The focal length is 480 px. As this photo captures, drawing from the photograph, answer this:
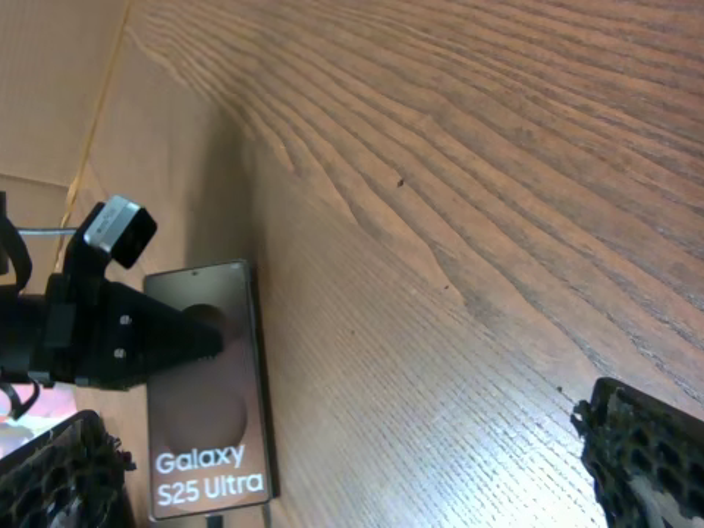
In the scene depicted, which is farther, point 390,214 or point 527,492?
point 390,214

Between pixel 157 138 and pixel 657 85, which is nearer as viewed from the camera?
pixel 657 85

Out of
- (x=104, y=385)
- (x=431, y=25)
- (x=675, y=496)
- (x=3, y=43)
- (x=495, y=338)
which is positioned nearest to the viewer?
(x=675, y=496)

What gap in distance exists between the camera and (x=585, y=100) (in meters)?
0.189

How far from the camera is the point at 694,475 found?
0.219 ft

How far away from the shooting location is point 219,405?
12.12 inches

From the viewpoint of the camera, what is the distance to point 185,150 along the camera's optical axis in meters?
0.449

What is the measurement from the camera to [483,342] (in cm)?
20.9

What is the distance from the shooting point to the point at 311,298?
292mm

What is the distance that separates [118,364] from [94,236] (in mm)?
92

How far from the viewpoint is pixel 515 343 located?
199 mm

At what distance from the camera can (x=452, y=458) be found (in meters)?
0.212

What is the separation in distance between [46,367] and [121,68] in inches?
20.21

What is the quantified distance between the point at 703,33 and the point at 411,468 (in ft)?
0.678

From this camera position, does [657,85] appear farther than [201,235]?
No

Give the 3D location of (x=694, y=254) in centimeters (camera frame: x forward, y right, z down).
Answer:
(15.9, 11.1, -0.3)

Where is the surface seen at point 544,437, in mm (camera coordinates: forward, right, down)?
(185, 74, 67)

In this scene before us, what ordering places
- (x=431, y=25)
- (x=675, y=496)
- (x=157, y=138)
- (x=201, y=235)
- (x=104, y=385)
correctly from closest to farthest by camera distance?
1. (x=675, y=496)
2. (x=431, y=25)
3. (x=104, y=385)
4. (x=201, y=235)
5. (x=157, y=138)

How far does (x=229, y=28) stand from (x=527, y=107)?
312 mm

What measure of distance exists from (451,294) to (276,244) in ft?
0.475

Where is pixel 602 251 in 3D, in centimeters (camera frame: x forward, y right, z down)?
(17.9, 9.2, -0.5)

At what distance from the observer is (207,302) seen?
32.8cm

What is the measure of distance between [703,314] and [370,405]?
15.1 cm
